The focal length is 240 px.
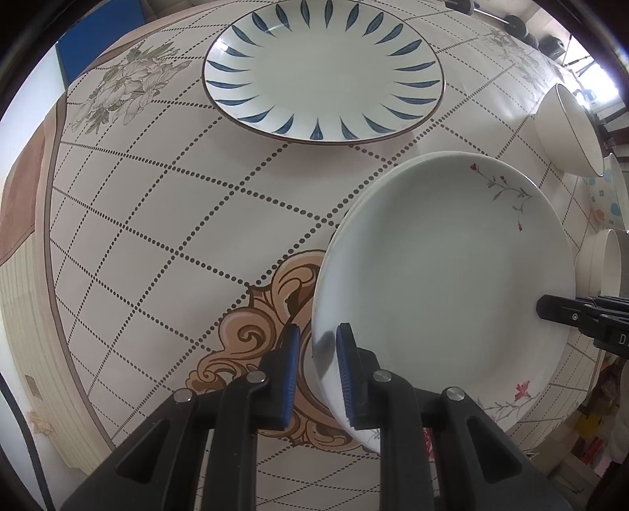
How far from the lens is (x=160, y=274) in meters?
0.154

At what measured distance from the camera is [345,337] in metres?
0.104

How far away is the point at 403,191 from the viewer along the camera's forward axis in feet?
0.404

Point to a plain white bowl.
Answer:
(606, 267)

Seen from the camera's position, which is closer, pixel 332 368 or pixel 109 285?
pixel 332 368

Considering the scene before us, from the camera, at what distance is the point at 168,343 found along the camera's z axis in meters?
0.157

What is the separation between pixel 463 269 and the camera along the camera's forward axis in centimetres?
15.2

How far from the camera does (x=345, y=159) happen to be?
0.500ft

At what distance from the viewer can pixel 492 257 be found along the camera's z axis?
0.491 feet

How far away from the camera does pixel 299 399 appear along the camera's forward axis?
0.528ft

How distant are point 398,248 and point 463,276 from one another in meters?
0.060

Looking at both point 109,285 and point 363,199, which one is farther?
point 109,285

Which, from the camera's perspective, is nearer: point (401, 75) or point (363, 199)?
point (363, 199)

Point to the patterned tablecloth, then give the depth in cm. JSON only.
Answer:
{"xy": [177, 220], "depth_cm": 15.2}

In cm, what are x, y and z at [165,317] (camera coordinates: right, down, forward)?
(-11.6, 3.8, 15.6)

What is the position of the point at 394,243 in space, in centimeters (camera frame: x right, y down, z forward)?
(4.8, -1.5, 14.1)

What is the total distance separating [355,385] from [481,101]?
26.2cm

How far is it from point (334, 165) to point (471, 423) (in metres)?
0.159

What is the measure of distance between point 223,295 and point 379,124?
0.159 m
